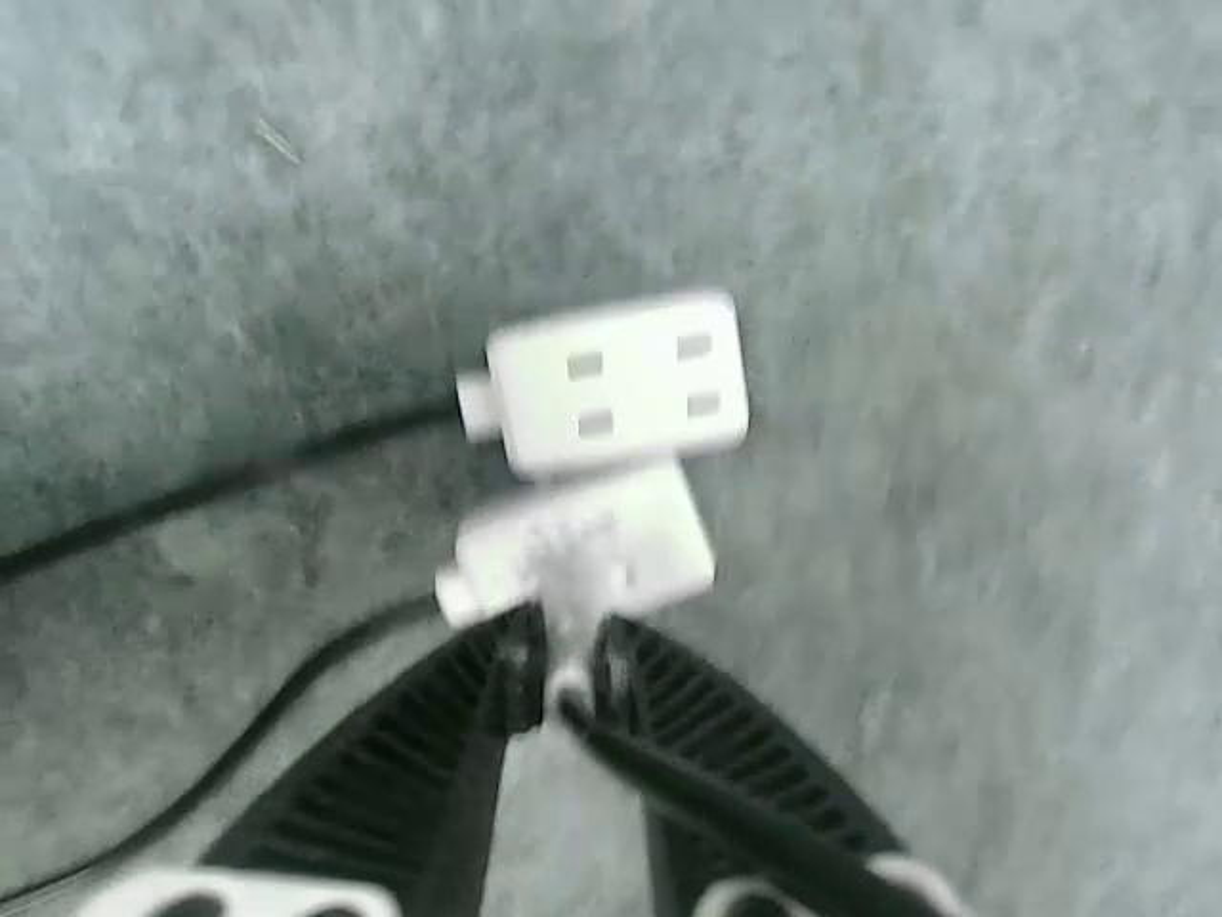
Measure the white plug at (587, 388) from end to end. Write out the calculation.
Physical size ≈ 5.8 cm
Endpoints: (462, 409), (741, 364)
Apparent size = √((741 - 462)² + (409 - 364)²) = 283 px
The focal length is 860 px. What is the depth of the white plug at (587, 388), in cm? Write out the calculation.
Depth = focal length · physical size / apparent size = 860 · 5.8 / 283 = 17.6 cm
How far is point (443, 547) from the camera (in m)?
0.197
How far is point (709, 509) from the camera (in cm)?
20.1
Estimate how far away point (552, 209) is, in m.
0.178
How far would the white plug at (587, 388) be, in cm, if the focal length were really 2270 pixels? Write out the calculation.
Depth = focal length · physical size / apparent size = 2270 · 5.8 / 283 = 46.5 cm
